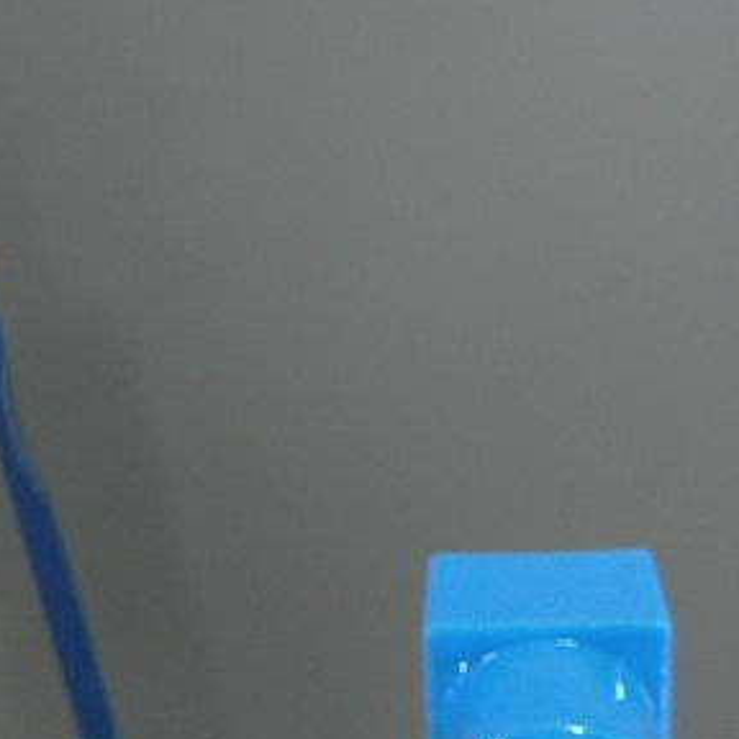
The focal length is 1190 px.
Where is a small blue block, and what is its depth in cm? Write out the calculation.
Location: (550, 645)
Edges: (427, 714), (668, 714)
Size in the image = 668 - 427 = 241 px
Actual size ≈ 3.0 cm
Distance = focal length × actual size / size in the image = 1190 × 3.0 / 241 = 14.8 cm
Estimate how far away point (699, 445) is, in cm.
34.5
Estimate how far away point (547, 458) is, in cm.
34.2
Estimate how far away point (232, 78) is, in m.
0.339
